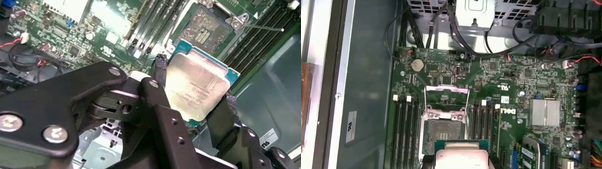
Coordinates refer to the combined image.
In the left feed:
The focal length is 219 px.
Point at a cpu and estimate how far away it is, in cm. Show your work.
Pixel: (200, 82)
Edges: (166, 67), (219, 101)
Span in pixels = sqrt((219 - 166)^2 + (101 - 67)^2) = 63 px
Actual span: about 4.3 cm
Depth = focal length * actual span / span in pixels = 219 * 4.3 / 63 = 14.9 cm
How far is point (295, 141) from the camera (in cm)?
18.7
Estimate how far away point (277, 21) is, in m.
0.26
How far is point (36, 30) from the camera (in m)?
0.28
